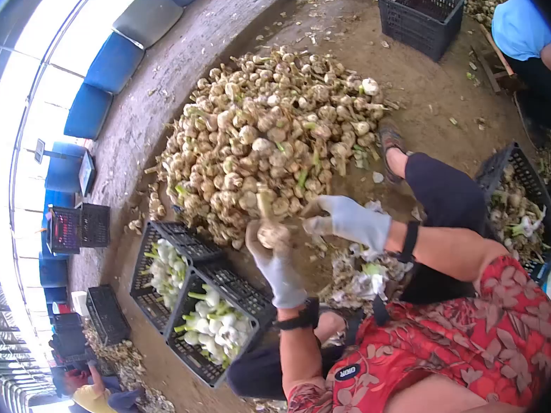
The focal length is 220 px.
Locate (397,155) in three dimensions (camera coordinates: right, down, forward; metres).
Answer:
(0.362, -0.148, 0.556)

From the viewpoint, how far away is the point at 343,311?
24.73 inches

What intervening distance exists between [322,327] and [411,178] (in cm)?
48.0

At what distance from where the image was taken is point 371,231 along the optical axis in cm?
28.2

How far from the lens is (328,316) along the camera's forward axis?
604mm

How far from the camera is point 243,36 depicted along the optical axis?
0.86 meters

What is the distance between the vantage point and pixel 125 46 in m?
1.00

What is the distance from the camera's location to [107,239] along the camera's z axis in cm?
104.9

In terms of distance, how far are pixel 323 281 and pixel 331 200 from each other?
48.1cm

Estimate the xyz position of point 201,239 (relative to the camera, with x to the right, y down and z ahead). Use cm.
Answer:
(-31.8, 14.5, 89.1)

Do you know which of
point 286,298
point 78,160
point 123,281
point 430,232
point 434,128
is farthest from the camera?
point 78,160

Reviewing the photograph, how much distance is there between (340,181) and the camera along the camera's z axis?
72.9 cm

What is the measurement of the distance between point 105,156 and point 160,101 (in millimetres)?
740

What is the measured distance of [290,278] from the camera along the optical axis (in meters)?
0.35

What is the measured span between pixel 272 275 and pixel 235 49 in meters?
1.08

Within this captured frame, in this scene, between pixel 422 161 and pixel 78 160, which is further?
pixel 78 160

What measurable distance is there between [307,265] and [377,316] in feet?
1.17

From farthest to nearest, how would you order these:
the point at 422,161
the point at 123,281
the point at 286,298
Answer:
the point at 123,281 > the point at 422,161 > the point at 286,298

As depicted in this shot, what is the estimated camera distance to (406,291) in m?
0.40

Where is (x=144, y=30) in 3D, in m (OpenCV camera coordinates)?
(-1.186, -1.609, 1.192)

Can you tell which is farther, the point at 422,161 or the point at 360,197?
the point at 360,197

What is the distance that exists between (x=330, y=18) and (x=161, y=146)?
1080 millimetres
